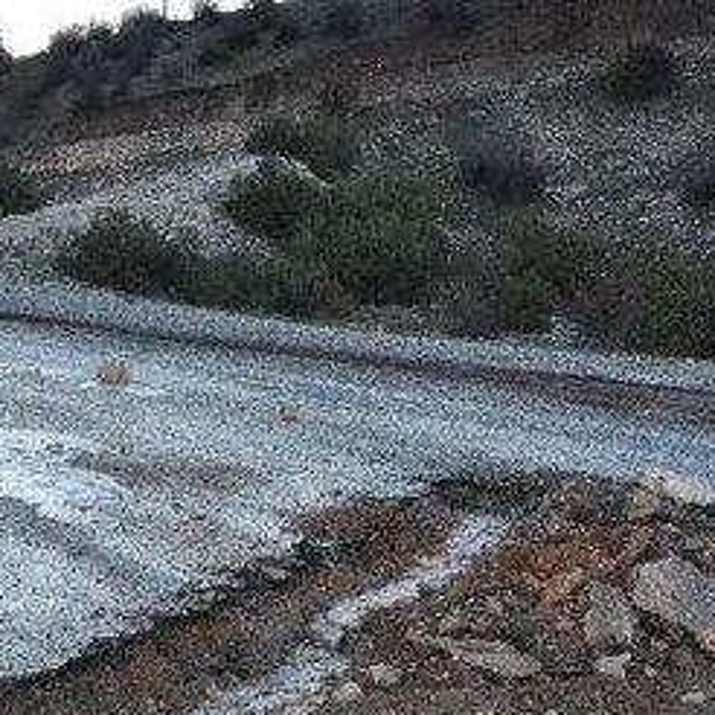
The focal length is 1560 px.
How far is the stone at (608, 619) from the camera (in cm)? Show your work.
Edge pixels: (603, 581), (603, 650)
Actual span ≈ 31.5 cm
Span in pixels = 650 − 581 = 69 px
Depth = focal length × actual span / span in pixels = 1560 × 31.5 / 69 = 712.2 cm
